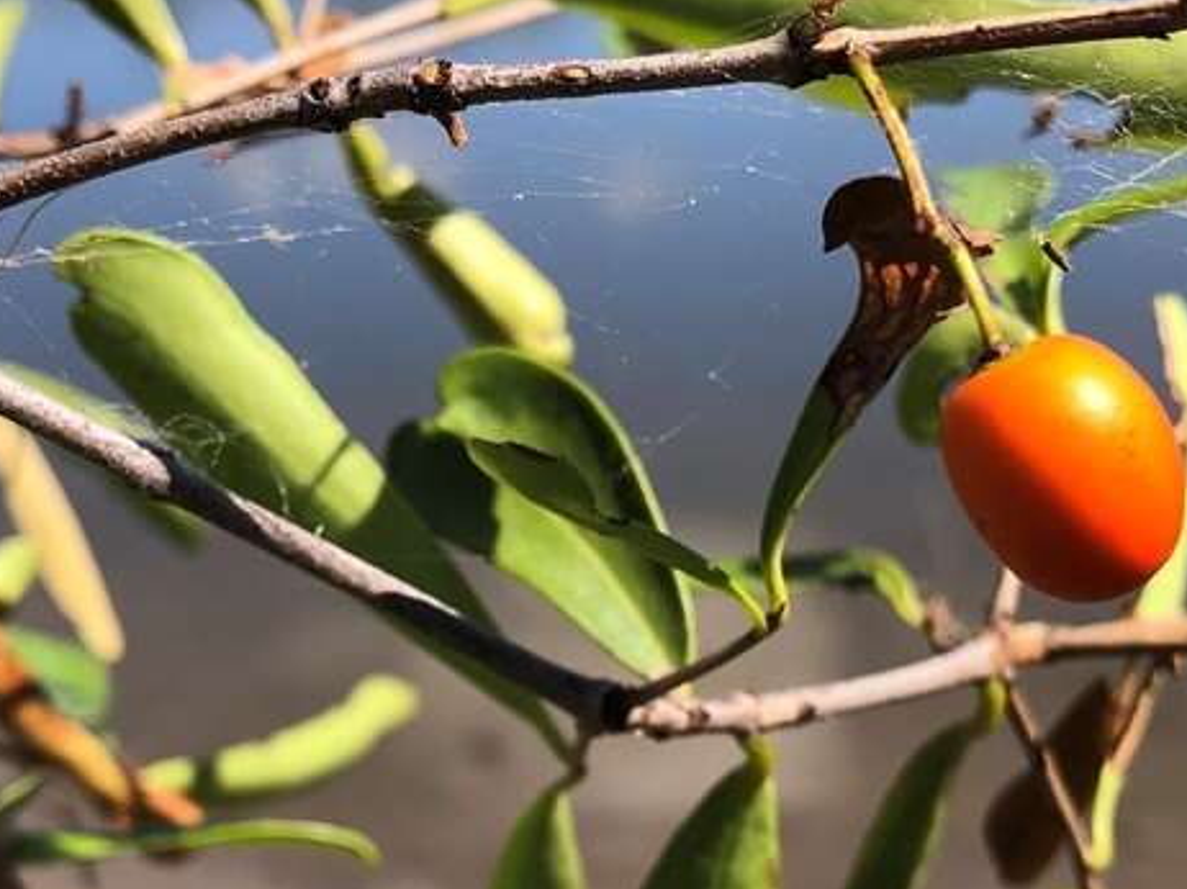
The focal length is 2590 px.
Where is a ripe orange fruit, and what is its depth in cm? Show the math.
Position in the image: (1067, 468)
Edge pixels: (998, 360), (1139, 587)
Size in pixels = √((1139 - 998)² + (587 - 360)²) = 267 px
Physical size ≈ 1.3 cm
Distance = focal length × physical size / size in pixels = 2590 × 1.3 / 267 = 12.6 cm
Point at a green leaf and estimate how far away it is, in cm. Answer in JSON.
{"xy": [1121, 75], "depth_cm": 12.7}
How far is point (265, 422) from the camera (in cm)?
15.2
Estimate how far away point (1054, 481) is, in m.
0.122
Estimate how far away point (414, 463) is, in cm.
16.3
